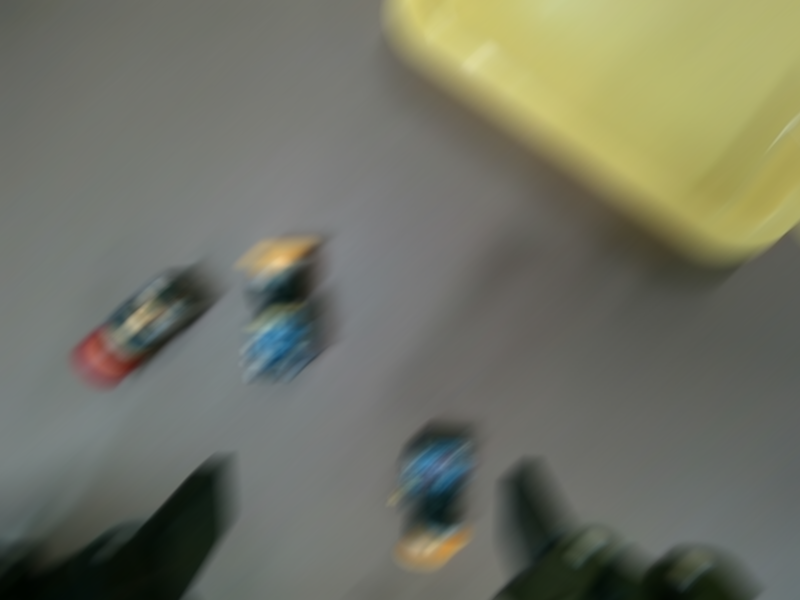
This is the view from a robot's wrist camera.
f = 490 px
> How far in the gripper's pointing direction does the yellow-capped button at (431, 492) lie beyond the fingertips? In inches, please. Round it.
5
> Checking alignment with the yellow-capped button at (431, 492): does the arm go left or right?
right
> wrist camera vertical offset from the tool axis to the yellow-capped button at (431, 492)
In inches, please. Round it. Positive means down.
3
